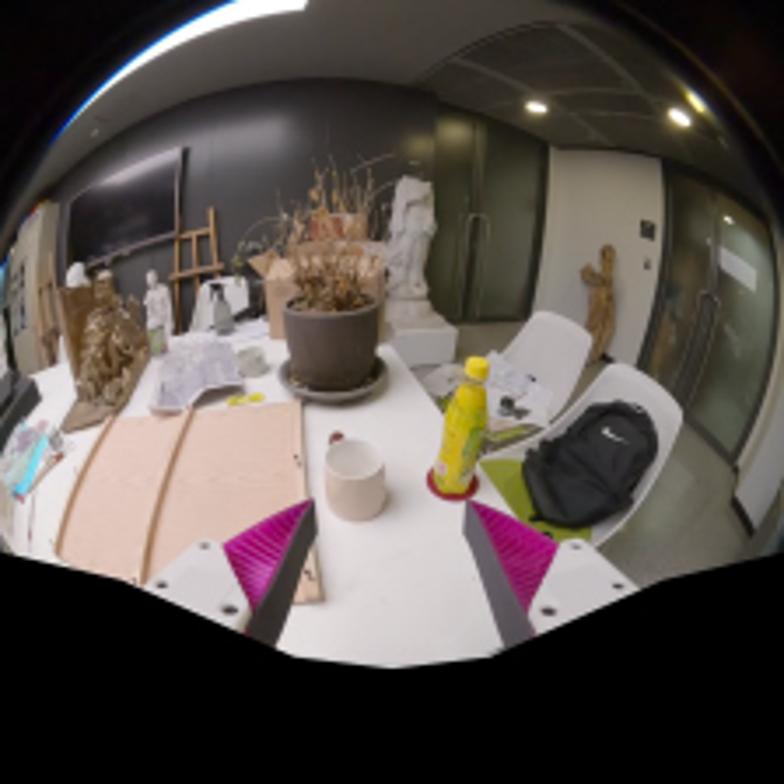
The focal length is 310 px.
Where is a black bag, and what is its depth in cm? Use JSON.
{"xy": [586, 474], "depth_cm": 73.3}
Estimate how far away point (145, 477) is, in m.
0.421
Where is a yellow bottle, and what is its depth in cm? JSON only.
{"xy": [467, 414], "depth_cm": 39.4}
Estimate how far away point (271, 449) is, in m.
0.538
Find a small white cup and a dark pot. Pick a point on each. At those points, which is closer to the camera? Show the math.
Small white cup: pixel (355, 484), depth ≈ 38.7 cm
Dark pot: pixel (330, 351), depth ≈ 63.2 cm
Comparison: 38.7 < 63.2
Closer to the camera: small white cup
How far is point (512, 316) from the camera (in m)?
3.833
